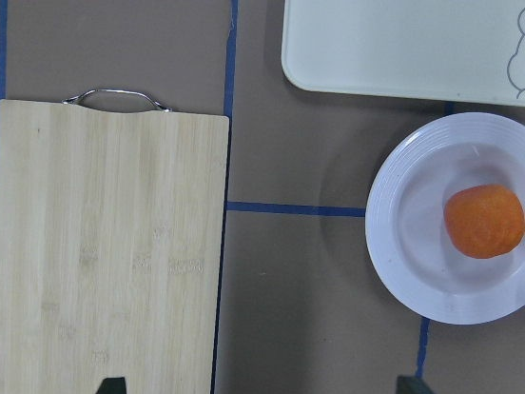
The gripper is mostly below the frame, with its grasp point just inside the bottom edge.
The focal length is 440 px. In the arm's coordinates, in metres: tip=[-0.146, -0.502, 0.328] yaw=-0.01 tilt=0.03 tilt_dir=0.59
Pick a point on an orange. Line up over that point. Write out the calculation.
Orange: pixel (483, 214)
Where the gripper would land: (228, 255)
Offset right in the picture ≈ 0.244 m
Offset up in the picture ≈ 0.045 m
Picture right, in the arm's axes = (cos(yaw), sin(yaw)) = (cos(-0.01), sin(-0.01)) = (1.000, -0.010)
Picture up, in the arm's axes = (-sin(yaw), cos(yaw)) = (0.010, 1.000)
Move = offset right · picture right + offset up · picture up = 0.244 · (1.000, -0.010) + 0.045 · (0.010, 1.000) = (0.244, 0.043) m
Target = tip + move = (-0.146, -0.502) + (0.244, 0.043) = (0.098, -0.459) m
Distance to move = √(0.244² + 0.043²) = 0.248 m
Lined up before the move (within 0.02 m)? 0.248 ≥ 0.02, so no
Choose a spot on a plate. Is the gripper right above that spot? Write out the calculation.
Plate: pixel (469, 149)
Where the gripper would land: (228, 255)
Offset right in the picture ≈ 0.254 m
Offset up in the picture ≈ 0.111 m
Picture right, in the arm's axes = (cos(yaw), sin(yaw)) = (cos(-0.01), sin(-0.01)) = (1.000, -0.010)
Picture up, in the arm's axes = (-sin(yaw), cos(yaw)) = (0.010, 1.000)
Move = offset right · picture right + offset up · picture up = 0.254 · (1.000, -0.010) + 0.111 · (0.010, 1.000) = (0.255, 0.108) m
Target = tip + move = (-0.146, -0.502) + (0.255, 0.108) = (0.109, -0.394) m
Distance to move = √(0.255² + 0.108²) = 0.277 m
Lined up (within 0.02 m)? 0.277 ≥ 0.02, so no
